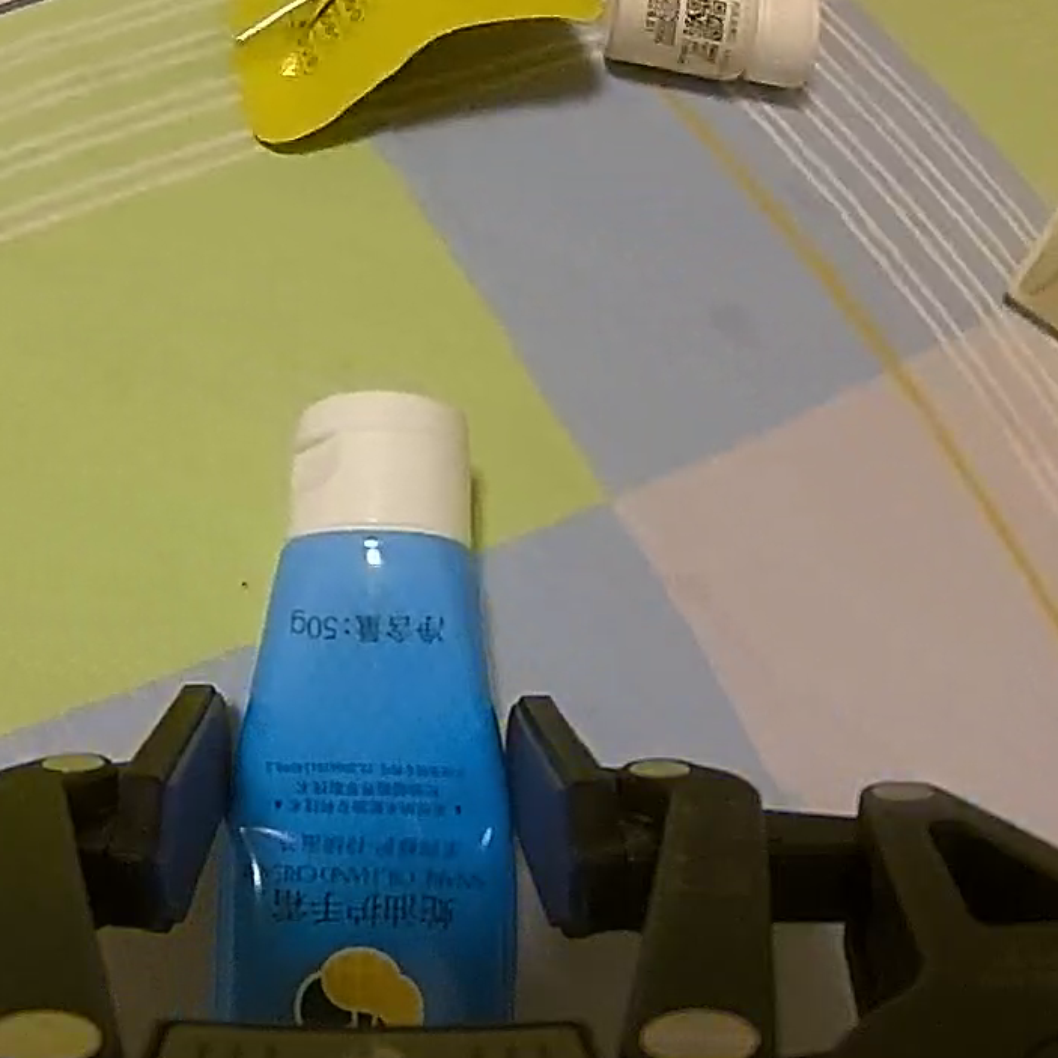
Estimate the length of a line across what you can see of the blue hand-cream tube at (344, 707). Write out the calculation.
True size ~ 3.3 cm
Opposite edges: (245, 703), (495, 714)
Apparent size = sqrt((495 - 245)**2 + (714 - 703)**2) = 250 px
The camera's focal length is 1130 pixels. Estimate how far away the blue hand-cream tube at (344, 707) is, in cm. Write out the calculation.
Depth = focal length * true size / apparent size = 1130 * 3.3 / 250 = 14.9 cm
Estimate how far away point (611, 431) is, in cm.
20.1
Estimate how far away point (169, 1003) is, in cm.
14.6
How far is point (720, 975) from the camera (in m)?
0.07
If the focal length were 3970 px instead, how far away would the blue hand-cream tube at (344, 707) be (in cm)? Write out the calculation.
Depth = focal length * true size / apparent size = 3970 * 3.3 / 250 = 52.4 cm
